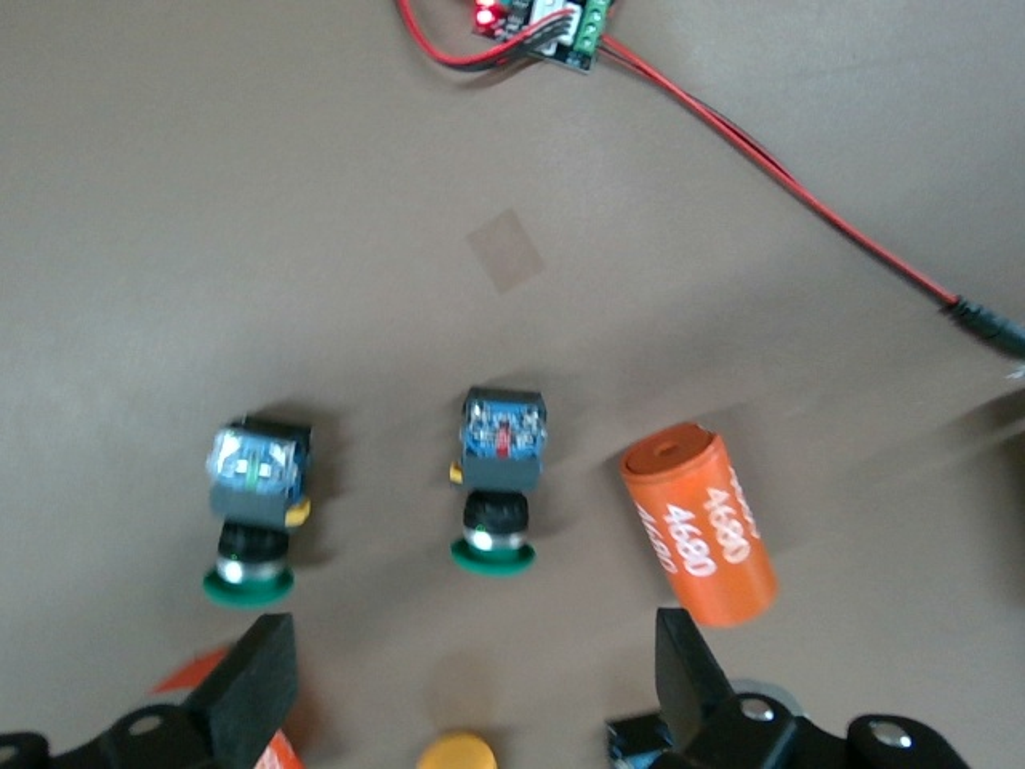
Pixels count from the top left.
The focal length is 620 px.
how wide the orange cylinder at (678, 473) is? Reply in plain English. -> Best guess: 1.7 inches.
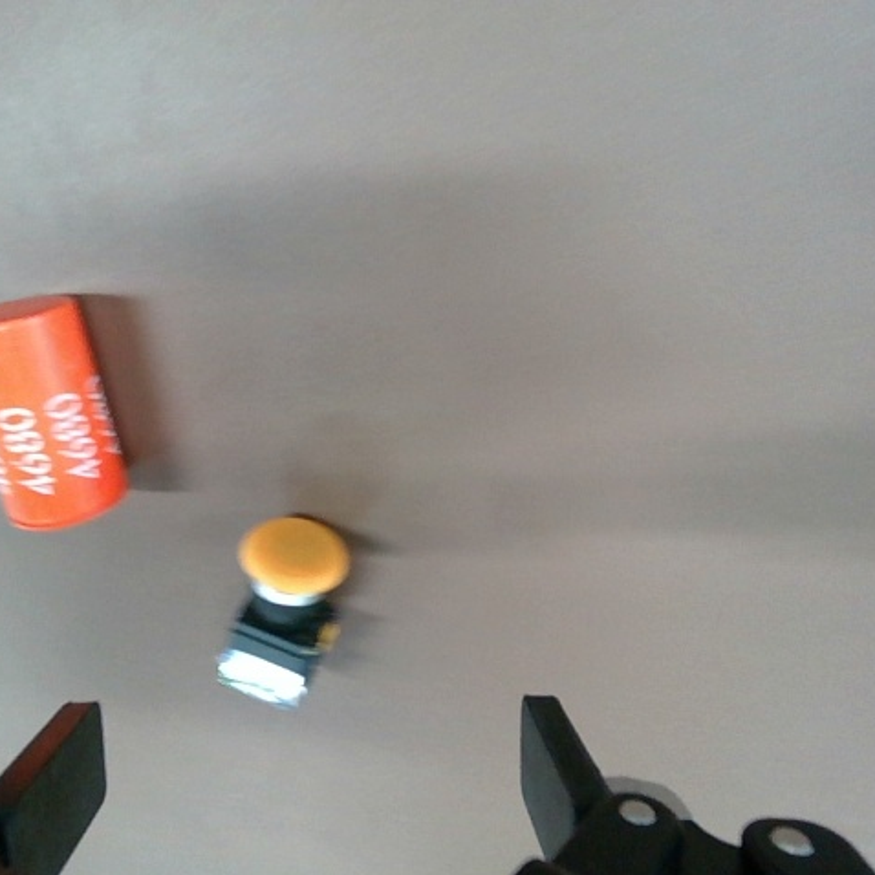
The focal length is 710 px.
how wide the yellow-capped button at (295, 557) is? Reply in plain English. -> Best guess: 1.6 inches.
